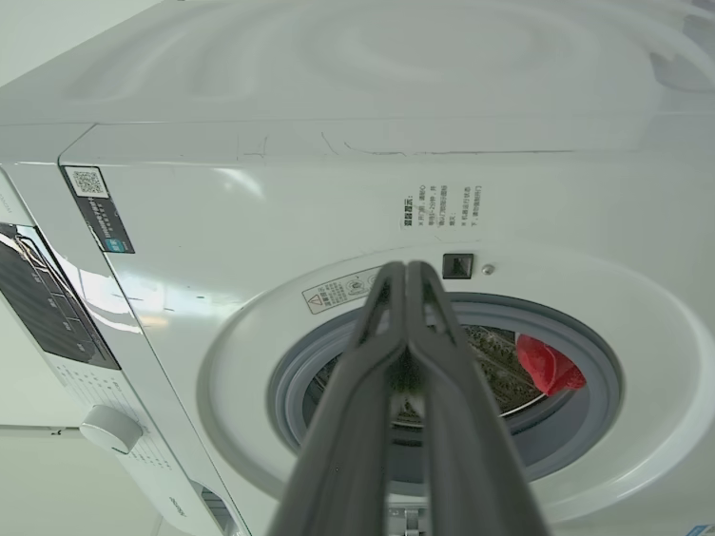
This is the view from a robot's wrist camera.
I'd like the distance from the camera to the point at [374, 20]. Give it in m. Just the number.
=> 0.552
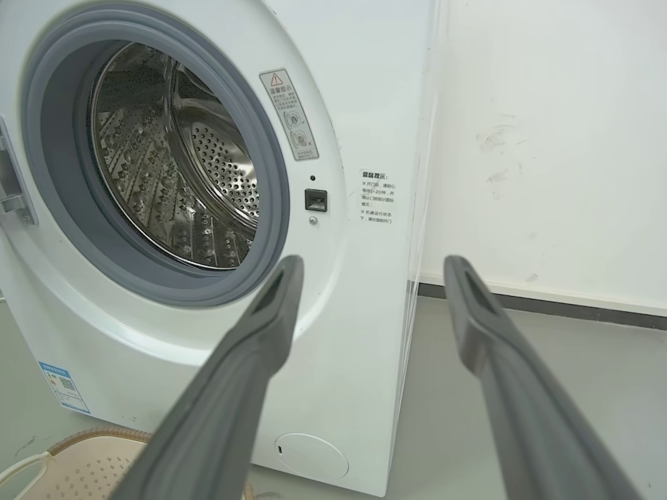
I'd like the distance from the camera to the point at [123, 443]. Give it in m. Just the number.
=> 0.515
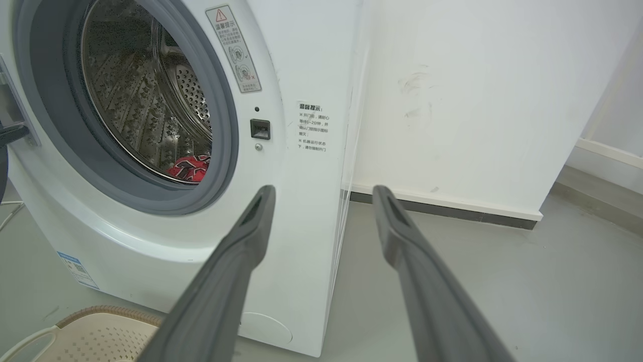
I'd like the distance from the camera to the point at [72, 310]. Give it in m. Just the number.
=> 0.555
